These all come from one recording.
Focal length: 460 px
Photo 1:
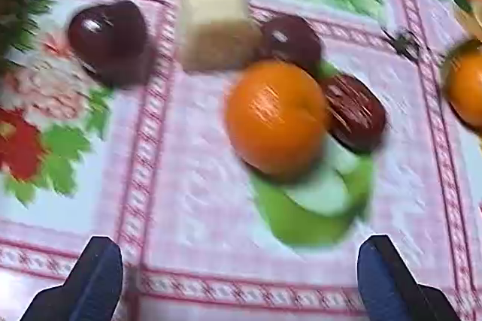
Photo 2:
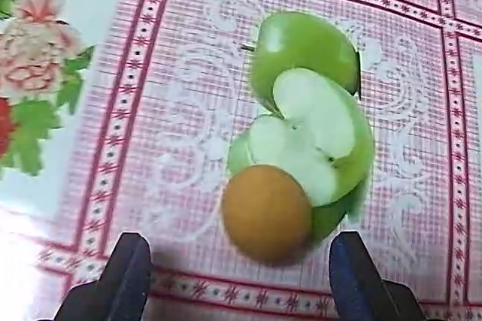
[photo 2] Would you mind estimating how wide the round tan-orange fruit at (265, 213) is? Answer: 26 millimeters
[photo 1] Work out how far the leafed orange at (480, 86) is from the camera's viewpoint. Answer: 186 millimeters
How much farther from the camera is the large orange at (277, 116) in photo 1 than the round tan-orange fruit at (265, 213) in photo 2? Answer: 21 millimeters
